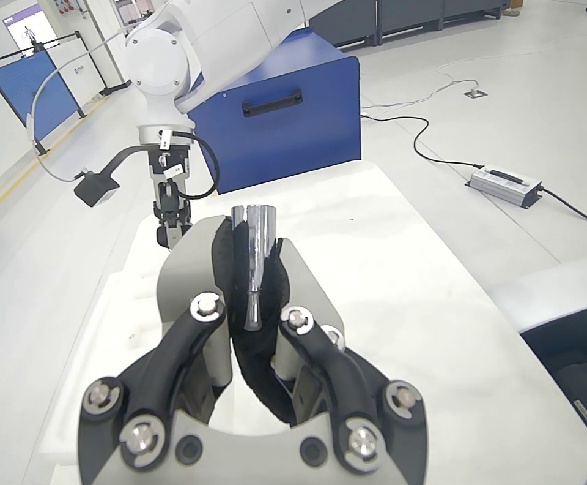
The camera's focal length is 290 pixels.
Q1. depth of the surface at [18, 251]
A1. 1.81 m

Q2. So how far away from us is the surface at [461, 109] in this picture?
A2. 2.18 m

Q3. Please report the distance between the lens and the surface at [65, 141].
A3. 3.60 m

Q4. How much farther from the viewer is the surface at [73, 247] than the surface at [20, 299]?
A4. 0.28 m

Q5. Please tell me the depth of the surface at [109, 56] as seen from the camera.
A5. 4.92 m

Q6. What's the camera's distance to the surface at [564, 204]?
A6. 1.36 m

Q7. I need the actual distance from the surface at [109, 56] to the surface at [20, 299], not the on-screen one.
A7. 5.45 m

